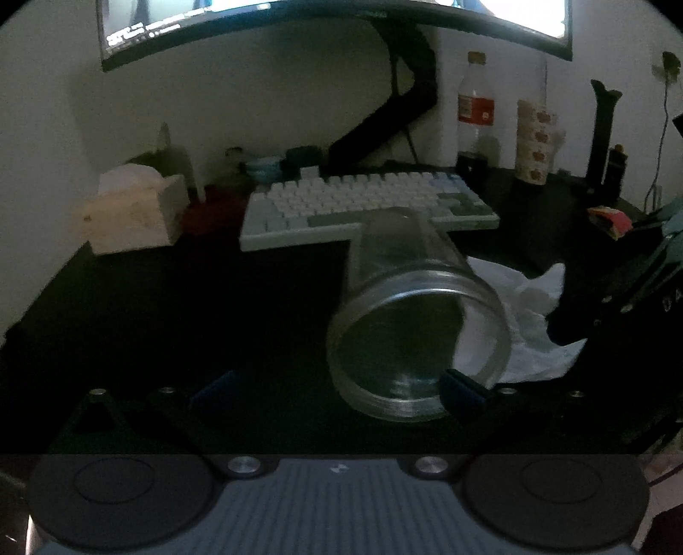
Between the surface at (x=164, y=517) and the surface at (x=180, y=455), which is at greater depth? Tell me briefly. That's the surface at (x=180, y=455).
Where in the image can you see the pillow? I don't see the pillow anywhere in the frame.
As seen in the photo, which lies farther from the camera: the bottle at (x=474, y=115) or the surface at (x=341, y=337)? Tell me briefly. The bottle at (x=474, y=115), it's more distant.
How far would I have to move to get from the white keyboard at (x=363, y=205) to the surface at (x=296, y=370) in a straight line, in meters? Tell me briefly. They're about 0.236 meters apart.
